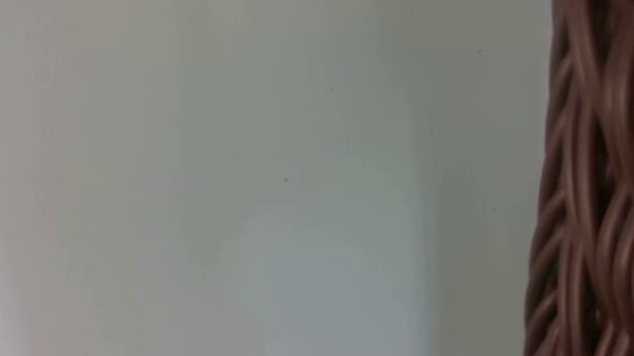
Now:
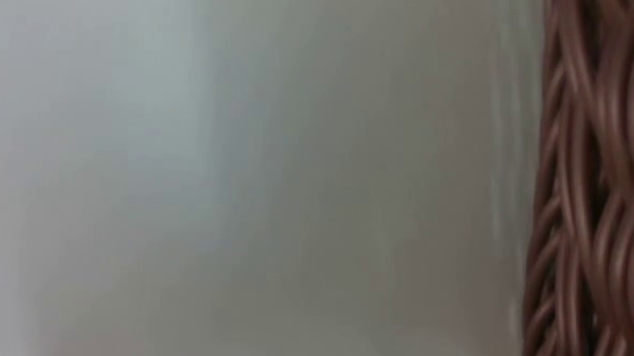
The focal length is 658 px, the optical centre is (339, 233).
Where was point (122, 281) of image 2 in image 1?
out of view
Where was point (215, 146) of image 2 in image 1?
out of view
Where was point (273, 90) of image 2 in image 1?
out of view
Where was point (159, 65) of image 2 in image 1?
out of view
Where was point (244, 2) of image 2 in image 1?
out of view
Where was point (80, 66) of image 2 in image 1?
out of view
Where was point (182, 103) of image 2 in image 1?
out of view
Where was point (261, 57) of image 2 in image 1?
out of view
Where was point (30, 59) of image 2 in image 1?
out of view
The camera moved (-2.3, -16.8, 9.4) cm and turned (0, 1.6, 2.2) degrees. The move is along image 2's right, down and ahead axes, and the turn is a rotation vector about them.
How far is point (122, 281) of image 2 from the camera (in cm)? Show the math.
Same point in image 1: out of view, so can't triangulate
Depth ≈ 11.2 cm
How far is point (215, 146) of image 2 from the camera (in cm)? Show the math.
Same point in image 1: out of view, so can't triangulate
Depth ≈ 11.6 cm
